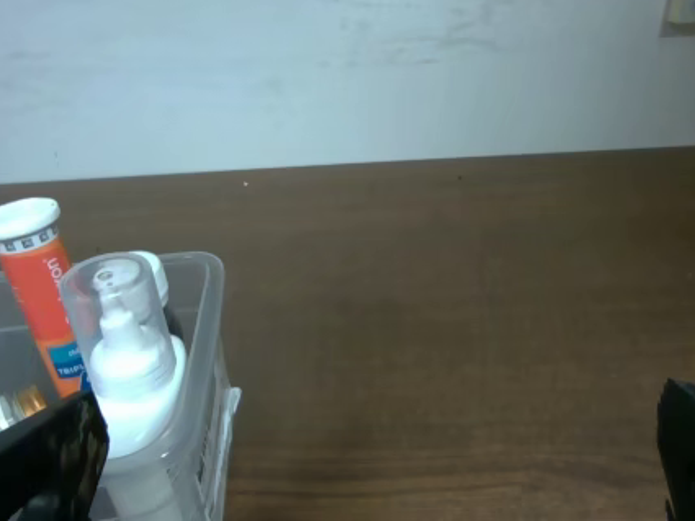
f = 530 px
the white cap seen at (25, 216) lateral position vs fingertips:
left 152 millimeters
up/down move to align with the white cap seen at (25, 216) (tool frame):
down 24 millimeters
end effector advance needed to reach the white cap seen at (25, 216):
145 millimeters
